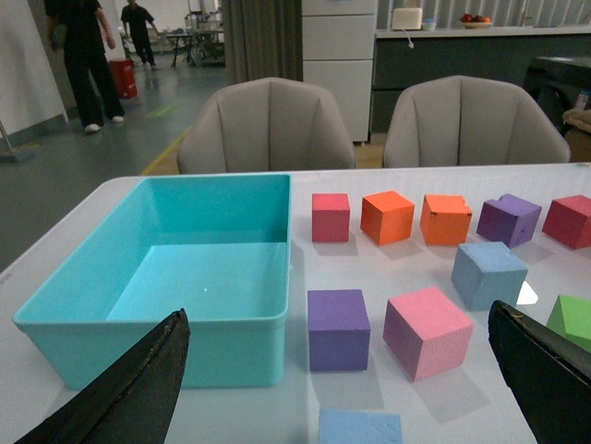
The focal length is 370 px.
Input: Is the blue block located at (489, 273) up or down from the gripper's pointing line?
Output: down
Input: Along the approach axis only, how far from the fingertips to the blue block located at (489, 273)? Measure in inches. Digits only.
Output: 10.2
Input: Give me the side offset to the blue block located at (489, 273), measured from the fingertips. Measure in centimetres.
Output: 21.4 to the right
